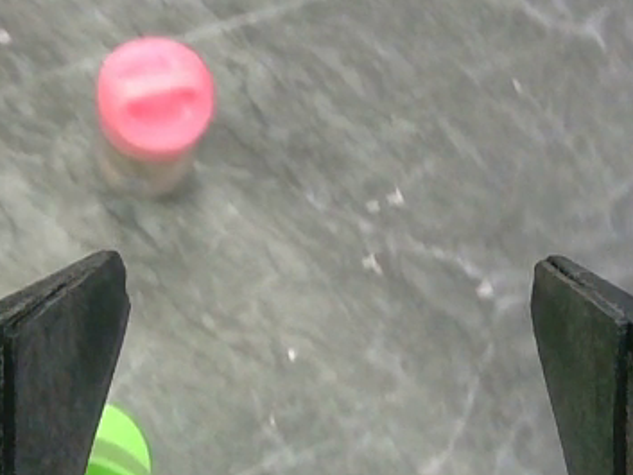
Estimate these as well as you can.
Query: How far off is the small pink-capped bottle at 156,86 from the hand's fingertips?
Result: 129 mm.
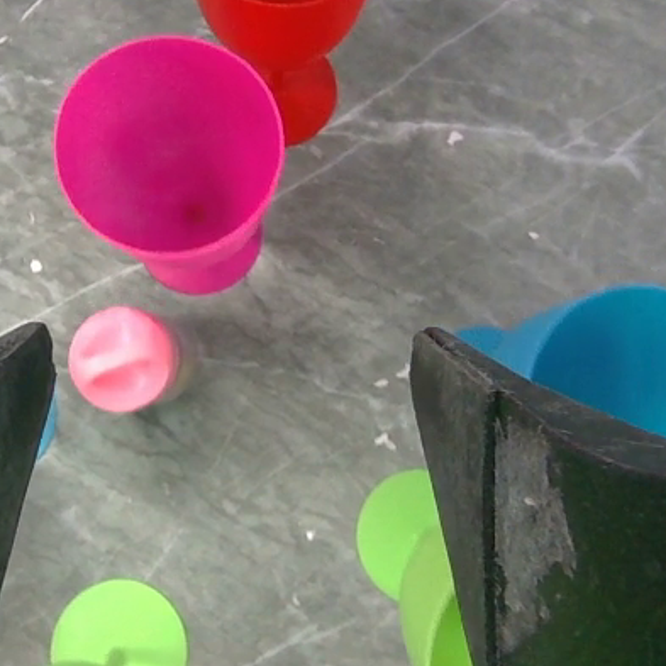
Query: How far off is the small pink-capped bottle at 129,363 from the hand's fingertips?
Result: 121 mm.
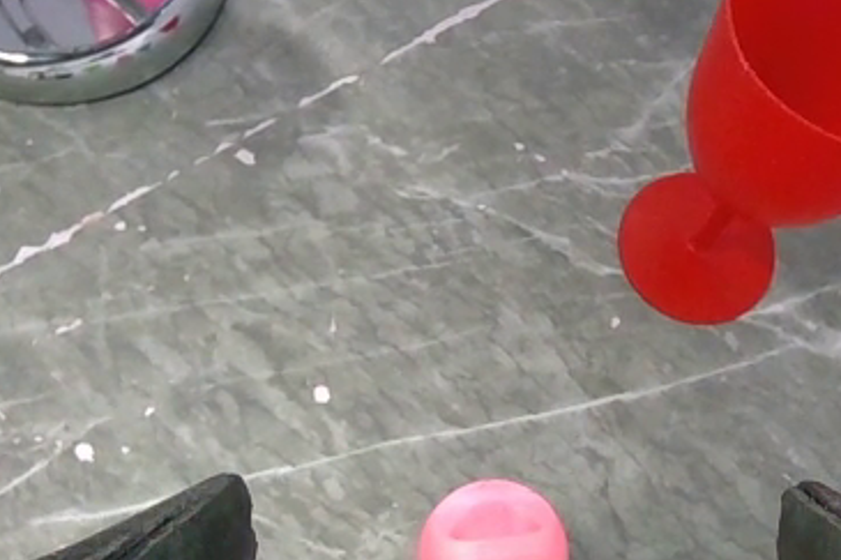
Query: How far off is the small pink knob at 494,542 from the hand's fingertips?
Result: 98 mm.
